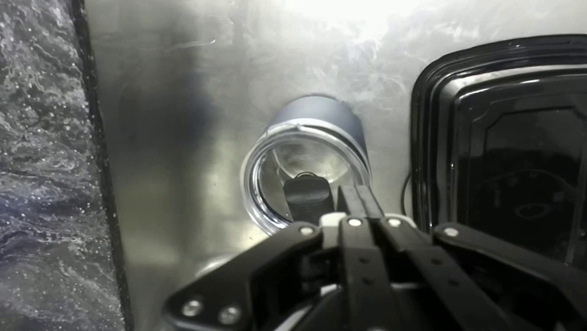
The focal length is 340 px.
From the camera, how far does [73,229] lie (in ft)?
0.768

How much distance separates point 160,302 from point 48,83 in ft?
0.683

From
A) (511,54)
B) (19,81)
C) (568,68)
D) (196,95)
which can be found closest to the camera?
(19,81)

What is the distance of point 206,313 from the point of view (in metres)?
0.083

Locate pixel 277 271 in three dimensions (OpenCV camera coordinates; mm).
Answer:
(-5, 31, 102)

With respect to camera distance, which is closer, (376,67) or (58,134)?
(58,134)

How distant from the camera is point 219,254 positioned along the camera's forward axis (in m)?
0.387

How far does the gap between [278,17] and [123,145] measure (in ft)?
0.535

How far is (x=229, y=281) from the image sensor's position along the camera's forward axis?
0.309 ft

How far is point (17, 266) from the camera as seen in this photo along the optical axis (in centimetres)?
25.7

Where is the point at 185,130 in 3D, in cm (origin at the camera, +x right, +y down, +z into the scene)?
(-10.2, -3.3, 32.4)

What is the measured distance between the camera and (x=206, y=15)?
0.967 feet

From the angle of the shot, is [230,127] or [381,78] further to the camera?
[230,127]

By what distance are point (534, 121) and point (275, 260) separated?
238 millimetres

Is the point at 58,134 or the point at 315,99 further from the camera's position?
the point at 315,99

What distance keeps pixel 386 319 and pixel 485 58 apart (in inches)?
10.53

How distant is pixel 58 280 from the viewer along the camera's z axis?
0.837 ft

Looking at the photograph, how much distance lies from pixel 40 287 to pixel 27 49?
17.8 centimetres

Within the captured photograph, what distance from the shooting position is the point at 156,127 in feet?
0.883

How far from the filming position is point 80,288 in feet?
0.834

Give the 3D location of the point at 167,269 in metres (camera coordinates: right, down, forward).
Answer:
(-0.118, 0.098, 0.322)

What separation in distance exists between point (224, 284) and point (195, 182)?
0.269 m

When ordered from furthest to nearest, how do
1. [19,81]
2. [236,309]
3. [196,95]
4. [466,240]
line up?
[196,95] → [19,81] → [466,240] → [236,309]
